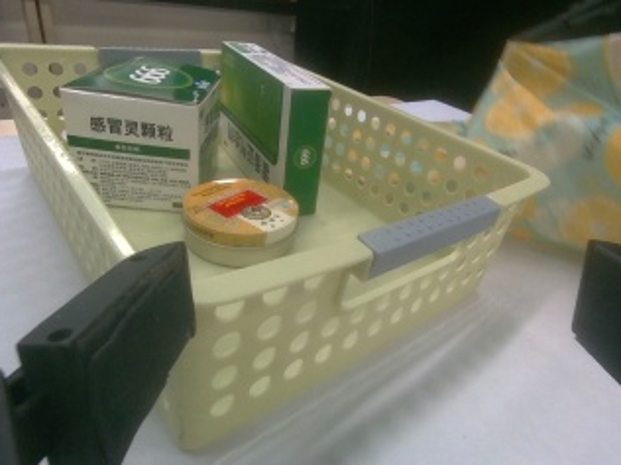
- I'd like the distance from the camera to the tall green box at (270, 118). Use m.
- 0.291 meters
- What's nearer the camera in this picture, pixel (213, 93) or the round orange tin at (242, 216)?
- The round orange tin at (242, 216)
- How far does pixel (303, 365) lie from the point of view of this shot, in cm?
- 17.0 centimeters
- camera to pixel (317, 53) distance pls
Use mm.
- 1488 millimeters
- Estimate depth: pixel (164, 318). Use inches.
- 3.2 inches
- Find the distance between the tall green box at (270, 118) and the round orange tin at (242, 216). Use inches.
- 3.0 inches
